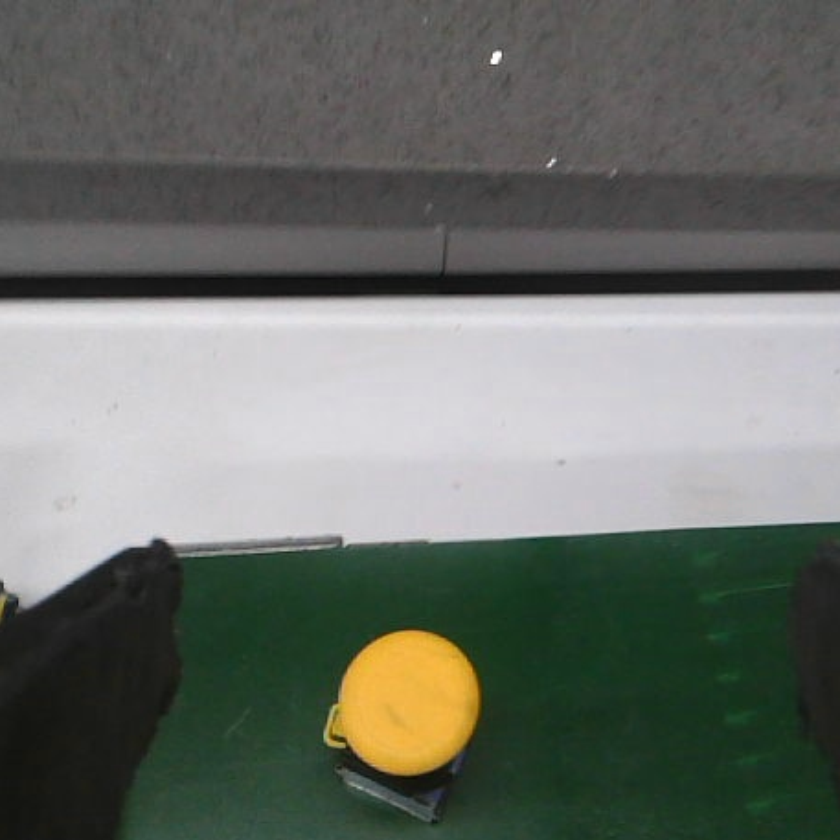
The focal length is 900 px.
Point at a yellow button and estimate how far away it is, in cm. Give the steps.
Position in the image: (408, 699)
Endpoints: (408, 631), (408, 774)
Span in the image = 774 − 631 = 143 px
True span ≈ 3.9 cm
Distance = focal length × true span / span in the image = 900 × 3.9 / 143 = 24.5 cm
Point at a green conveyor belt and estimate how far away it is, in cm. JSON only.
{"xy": [642, 752], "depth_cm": 31.2}
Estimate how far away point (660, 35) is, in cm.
49.2
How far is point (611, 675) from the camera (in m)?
0.325
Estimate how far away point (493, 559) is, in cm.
34.4
